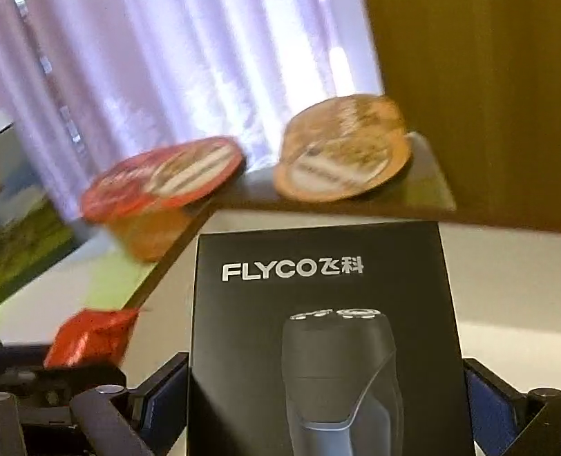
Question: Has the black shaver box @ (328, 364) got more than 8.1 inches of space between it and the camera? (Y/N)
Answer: N.

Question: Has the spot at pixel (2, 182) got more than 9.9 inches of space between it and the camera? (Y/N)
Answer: Y.

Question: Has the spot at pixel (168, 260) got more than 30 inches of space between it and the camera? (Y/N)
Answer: N.

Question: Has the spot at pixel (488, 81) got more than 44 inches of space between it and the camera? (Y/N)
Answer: N.

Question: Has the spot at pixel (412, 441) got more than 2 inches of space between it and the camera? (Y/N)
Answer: Y.

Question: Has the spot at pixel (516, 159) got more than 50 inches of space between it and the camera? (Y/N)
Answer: N.

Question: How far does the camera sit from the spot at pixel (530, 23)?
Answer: 22 inches.

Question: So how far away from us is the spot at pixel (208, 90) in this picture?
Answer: 56 inches.

